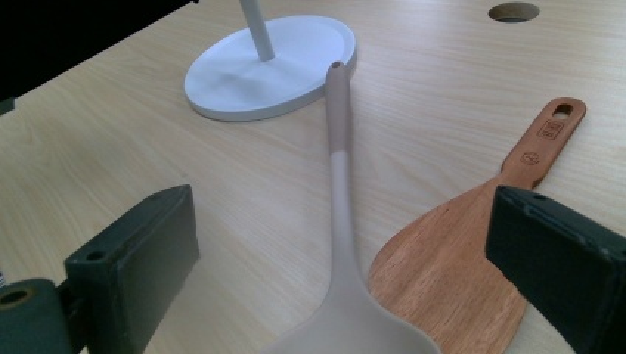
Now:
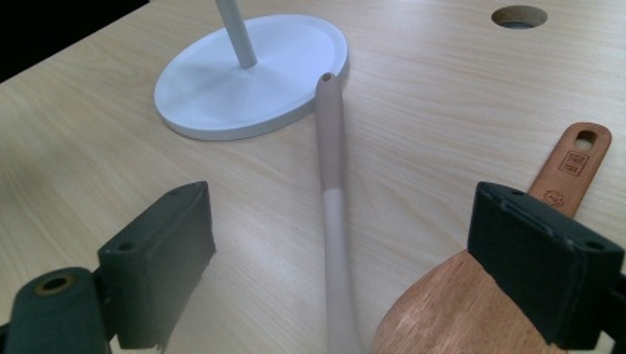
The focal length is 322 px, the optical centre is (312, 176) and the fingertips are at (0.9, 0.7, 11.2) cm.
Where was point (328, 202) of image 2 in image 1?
[335, 164]
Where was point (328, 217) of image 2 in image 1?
[334, 176]
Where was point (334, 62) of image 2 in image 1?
[343, 54]
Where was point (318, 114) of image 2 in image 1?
[327, 96]
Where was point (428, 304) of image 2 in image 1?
[418, 241]
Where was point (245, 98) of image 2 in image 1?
[264, 85]
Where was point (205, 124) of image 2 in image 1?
[229, 107]
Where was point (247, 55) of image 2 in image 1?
[266, 50]
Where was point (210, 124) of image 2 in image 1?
[233, 107]
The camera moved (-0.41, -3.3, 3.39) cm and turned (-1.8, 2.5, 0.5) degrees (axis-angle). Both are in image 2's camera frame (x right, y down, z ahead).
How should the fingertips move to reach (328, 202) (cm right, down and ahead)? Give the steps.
In image 1: (335, 164)
Lens distortion: small
With the camera's turn undone = (335, 164) rotated by (1.8, -2.5, -0.5) degrees = (321, 154)
Parallax in y = 154 - 202 = -48 px
Pixels from centre = 154 - 176 = -22 px
Depth = (focal length * move down - pixels from centre * move ahead) / parallax = (322 * (-3.3) - (-22) * 3.39) / (-48) = (-1062.6 - (-74.58)) / (-48) = -988.02 / (-48) = 20.6 cm
Right of the camera = (x - centre x) * depth / focal length = (328 - 312) * 20.6 / 322 = 1.0 cm
Down from the camera = (y - centre y) * depth / focal length = (202 - 176) * 20.6 / 322 = 1.7 cm
Offset = (right, down, depth) - fingertips = (1.0, 1.7, 20.6) - (0.9, 0.7, 11.2) = (0.1, 1.0, 9.4) cm
Between the fingers? no
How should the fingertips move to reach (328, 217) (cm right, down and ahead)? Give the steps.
In image 1: (334, 176)
Lens distortion: small
With the camera's turn undone = (334, 176) rotated by (1.8, -2.5, -0.5) degrees = (320, 166)
Parallax in y = 166 - 217 = -51 px
Pixels from centre = 166 - 176 = -10 px
Depth = (focal length * move down - pixels from centre * move ahead) / parallax = (322 * (-3.3) - (-10) * 3.39) / (-51) = (-1062.6 - (-33.9)) / (-51) = -1028.7 / (-51) = 20.2 cm
Right of the camera = (x - centre x) * depth / focal length = (328 - 312) * 20.2 / 322 = 1.0 cm
Down from the camera = (y - centre y) * depth / focal length = (217 - 176) * 20.2 / 322 = 2.6 cm
Offset = (right, down, depth) - fingertips = (1.0, 2.6, 20.2) - (0.9, 0.7, 11.2) = (0.1, 1.9, 9.0) cm
Between the fingers? no
